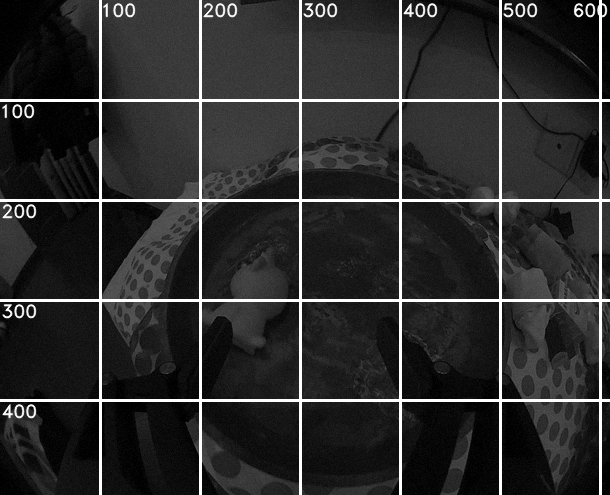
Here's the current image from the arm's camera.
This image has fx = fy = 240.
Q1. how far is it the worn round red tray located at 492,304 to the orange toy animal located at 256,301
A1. Approximately 218 millimeters.

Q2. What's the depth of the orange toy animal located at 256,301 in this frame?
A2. Approximately 169 millimeters.

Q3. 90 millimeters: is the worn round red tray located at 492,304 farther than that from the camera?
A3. Yes.

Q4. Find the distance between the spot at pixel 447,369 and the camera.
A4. Approximately 66 millimeters.

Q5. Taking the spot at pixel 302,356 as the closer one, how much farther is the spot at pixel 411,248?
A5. Approximately 68 millimeters.

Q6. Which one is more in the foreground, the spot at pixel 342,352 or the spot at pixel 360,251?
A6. The spot at pixel 342,352.

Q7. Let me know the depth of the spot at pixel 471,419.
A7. Approximately 103 millimeters.

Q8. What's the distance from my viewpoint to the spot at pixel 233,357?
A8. Approximately 180 millimeters.

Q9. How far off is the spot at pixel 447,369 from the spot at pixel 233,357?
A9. Approximately 165 millimeters.

